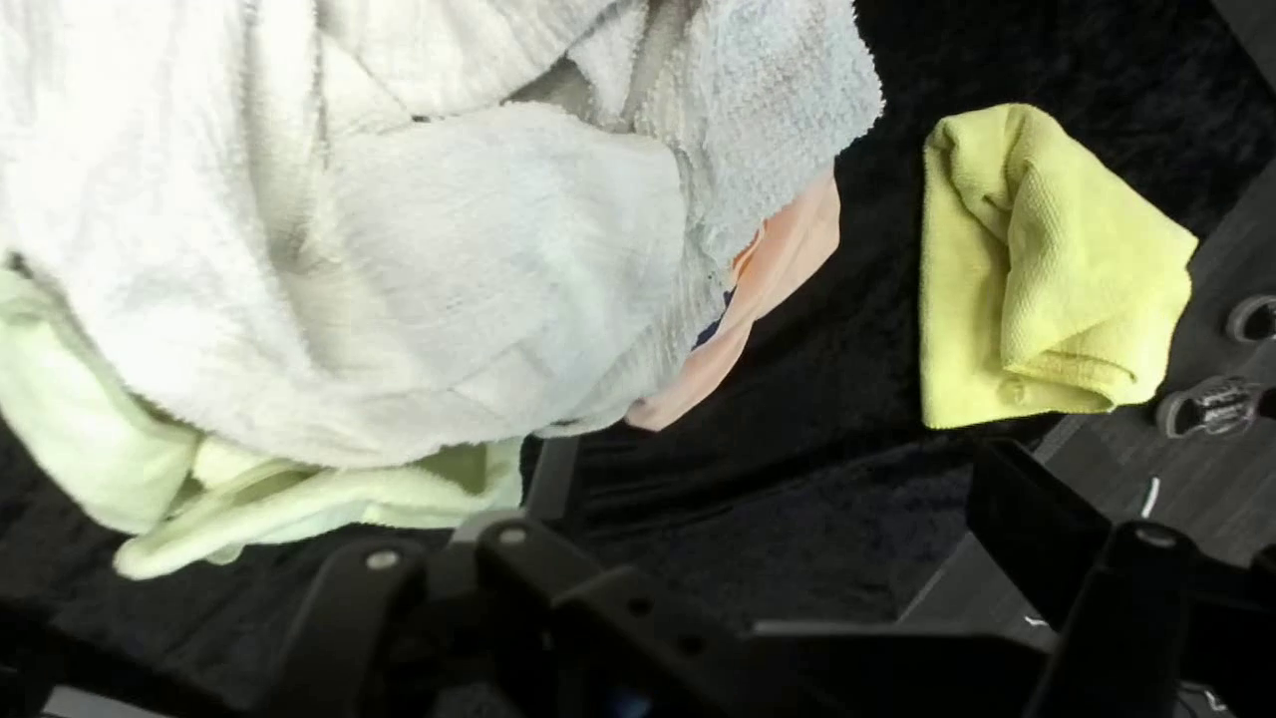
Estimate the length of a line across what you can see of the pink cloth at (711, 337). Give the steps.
Real size ≈ 15.4 cm
Edges: (636, 426), (837, 192)
Size in the image = √((837 − 636)² + (426 − 192)²) = 308 px
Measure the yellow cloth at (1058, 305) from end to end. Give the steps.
Real size ≈ 15.0 cm
Edges: (1058, 124), (1058, 410)
Size in the image = 410 − 124 = 286 px
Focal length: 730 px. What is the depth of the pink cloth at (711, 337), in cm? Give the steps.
Distance = focal length × real size / size in the image = 730 × 15.4 / 308 = 36.5 cm
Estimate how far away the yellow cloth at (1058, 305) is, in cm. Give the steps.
Distance = focal length × real size / size in the image = 730 × 15.0 / 286 = 38.3 cm
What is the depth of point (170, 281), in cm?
20.3
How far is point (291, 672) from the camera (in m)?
0.086
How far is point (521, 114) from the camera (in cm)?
21.7
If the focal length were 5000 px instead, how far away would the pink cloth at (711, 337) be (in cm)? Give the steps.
Distance = focal length × real size / size in the image = 5000 × 15.4 / 308 = 250.0 cm
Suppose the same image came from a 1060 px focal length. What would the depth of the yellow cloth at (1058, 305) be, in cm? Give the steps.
Distance = focal length × real size / size in the image = 1060 × 15.0 / 286 = 55.6 cm
